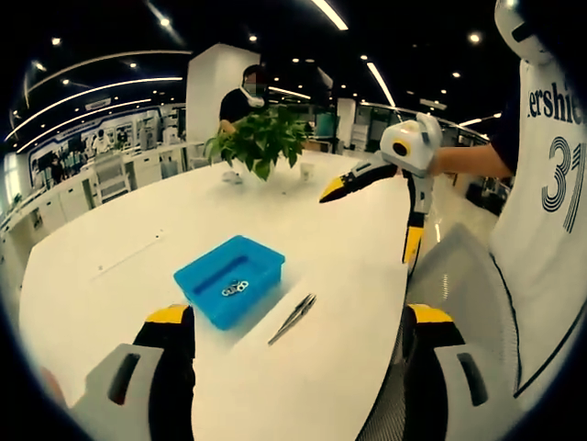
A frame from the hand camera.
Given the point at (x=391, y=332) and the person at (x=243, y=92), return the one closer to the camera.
the point at (x=391, y=332)

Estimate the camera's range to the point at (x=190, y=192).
0.736m

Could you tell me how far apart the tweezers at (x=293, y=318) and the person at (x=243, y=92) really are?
1.530m

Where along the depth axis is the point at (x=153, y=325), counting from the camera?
0.067m

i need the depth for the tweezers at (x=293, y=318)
0.282m

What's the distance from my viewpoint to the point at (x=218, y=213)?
0.579m

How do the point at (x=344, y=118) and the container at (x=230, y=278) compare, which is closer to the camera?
the container at (x=230, y=278)

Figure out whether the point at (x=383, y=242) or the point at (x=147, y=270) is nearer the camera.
the point at (x=147, y=270)

